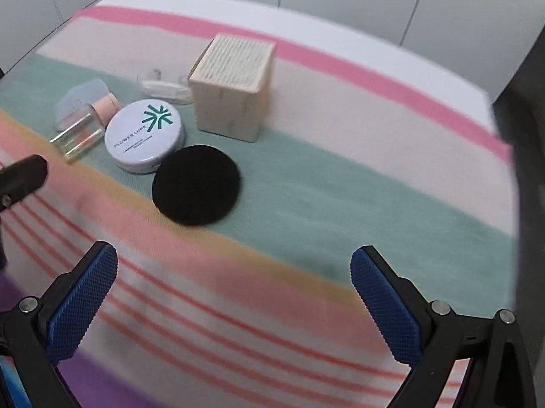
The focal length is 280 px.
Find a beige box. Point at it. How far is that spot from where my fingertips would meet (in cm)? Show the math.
Where the fingertips would meet: pixel (234, 242), depth ≈ 12.9 cm
Beige box: pixel (229, 80), depth ≈ 15.8 cm
Ahead = object depth − fingertip depth = 15.8 − 12.9 = 2.9 cm
Right of the fingertips ≈ -0.3 cm
Down from the fingertips ≈ -8.6 cm
Distance = √(ahead² + right² + down²) = √(2.9² + (-0.3)² + (-8.6)²) = 9.1 cm
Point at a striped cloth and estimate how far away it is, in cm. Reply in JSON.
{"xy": [231, 346], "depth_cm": 13.0}
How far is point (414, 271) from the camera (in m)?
0.144
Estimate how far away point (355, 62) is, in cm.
24.0
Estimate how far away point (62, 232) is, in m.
0.163
